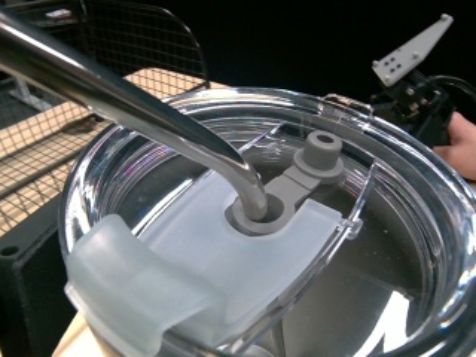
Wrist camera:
depth to the point at (x=70, y=155): 40cm
distance camera to the point at (x=435, y=111): 35cm
the point at (x=8, y=222) to the point at (x=419, y=115) straight line: 45cm
the point at (x=52, y=173) distance from lens: 38cm
depth to the point at (x=414, y=76): 34cm
